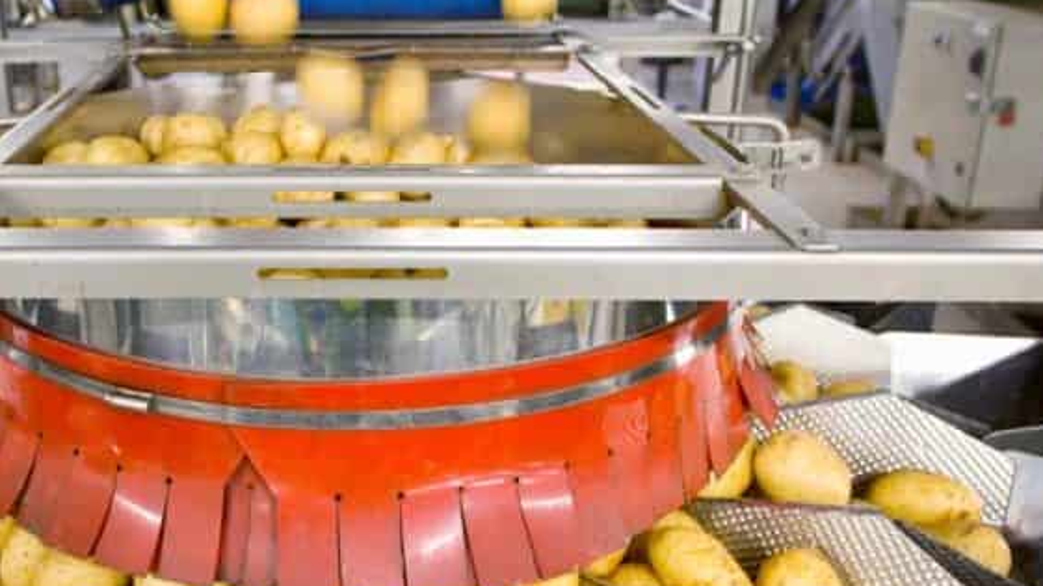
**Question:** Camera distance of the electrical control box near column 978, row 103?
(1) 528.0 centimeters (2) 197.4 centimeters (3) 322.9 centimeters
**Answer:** (2) 197.4 centimeters

